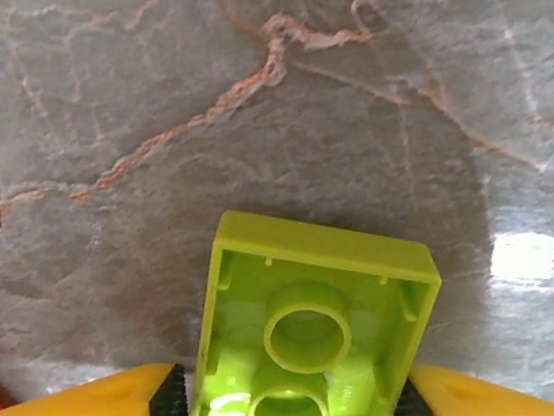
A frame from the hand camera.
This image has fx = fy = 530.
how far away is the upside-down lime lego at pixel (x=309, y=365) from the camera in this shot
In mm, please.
85 millimetres
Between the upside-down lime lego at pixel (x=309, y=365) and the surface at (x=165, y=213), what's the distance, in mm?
33 millimetres
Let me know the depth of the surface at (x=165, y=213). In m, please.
0.086 metres
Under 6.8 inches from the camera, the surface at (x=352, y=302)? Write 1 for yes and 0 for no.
1
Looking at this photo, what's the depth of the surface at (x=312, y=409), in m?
0.092 metres
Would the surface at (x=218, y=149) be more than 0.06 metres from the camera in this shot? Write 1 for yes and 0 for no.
1
